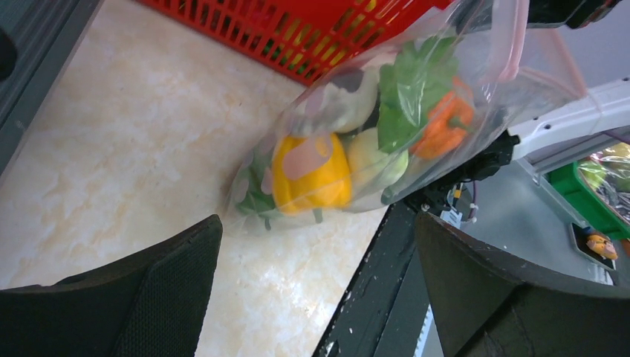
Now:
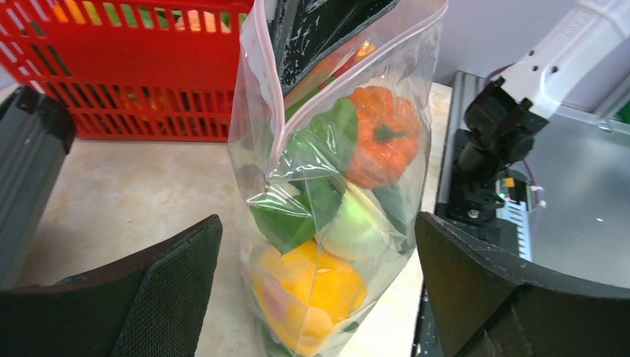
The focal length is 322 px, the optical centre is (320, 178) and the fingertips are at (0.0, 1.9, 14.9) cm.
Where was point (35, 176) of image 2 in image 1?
[79, 9]
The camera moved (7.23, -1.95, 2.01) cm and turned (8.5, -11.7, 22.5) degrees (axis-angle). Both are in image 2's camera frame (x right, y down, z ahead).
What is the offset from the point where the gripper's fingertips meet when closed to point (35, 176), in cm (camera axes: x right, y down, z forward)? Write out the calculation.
Match in image 1: (79, 9)
Lens distortion: small
Without the rotation = (79, 9) rotated by (-8.5, 11.7, -22.5) degrees = (146, 156)
Shift in x = 146 − 35 = 111 px
Pixels from centre = 146 − 320 = -174 px
Depth = (focal length × move right − pixels from centre × move ahead) ÷ shift = (322 × 7.23 − (-174) × 2.01) ÷ 111 = (2328.06 − (-349.74)) ÷ 111 = 2677.8 ÷ 111 = 24.1 cm
Right of the camera ≈ -21.6 cm
Down from the camera ≈ -0.2 cm
Offset = (right, down, depth) − fingertips = (-21.6, -0.2, 24.1) − (0.0, 1.9, 14.9) = (-21.6, -2.1, 9.2) cm
Between the fingers? no
